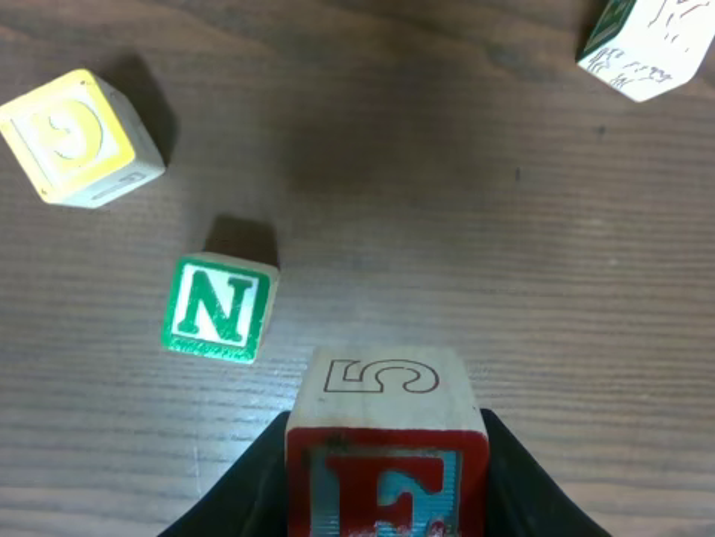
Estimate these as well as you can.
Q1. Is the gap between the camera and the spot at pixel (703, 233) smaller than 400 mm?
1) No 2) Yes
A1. 2)

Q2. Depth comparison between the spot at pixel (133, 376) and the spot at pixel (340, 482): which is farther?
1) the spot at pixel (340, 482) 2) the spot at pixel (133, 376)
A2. 2)

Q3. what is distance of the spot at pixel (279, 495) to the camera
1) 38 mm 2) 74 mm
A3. 2)

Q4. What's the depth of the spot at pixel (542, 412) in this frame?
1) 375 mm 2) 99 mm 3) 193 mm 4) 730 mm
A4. 3)

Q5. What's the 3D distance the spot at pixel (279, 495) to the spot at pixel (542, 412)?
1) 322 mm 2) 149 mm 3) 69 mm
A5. 2)

